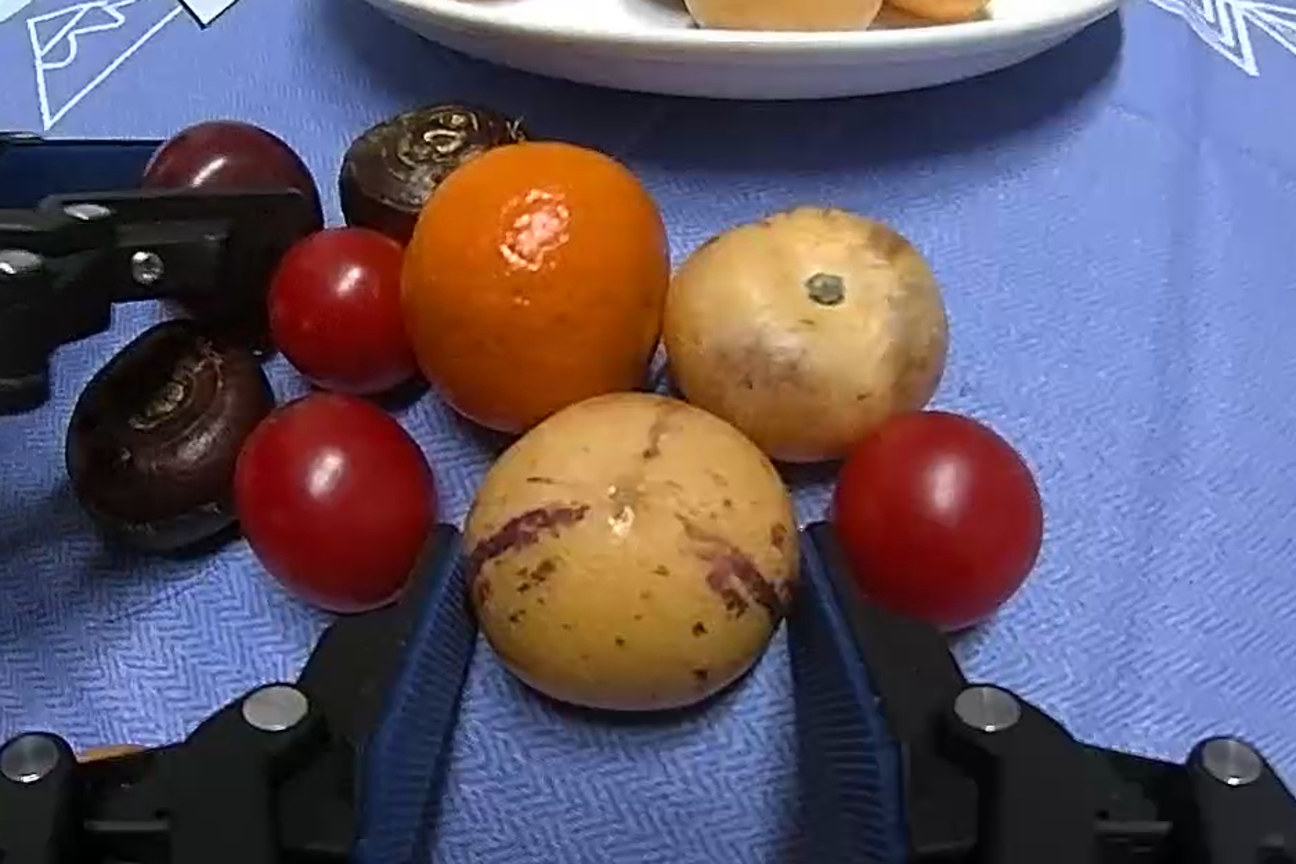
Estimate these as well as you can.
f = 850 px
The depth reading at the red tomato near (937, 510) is 10.3 centimetres.
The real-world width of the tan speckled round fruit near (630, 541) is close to 4.2 centimetres.
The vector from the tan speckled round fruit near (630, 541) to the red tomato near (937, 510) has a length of 4.0 centimetres.
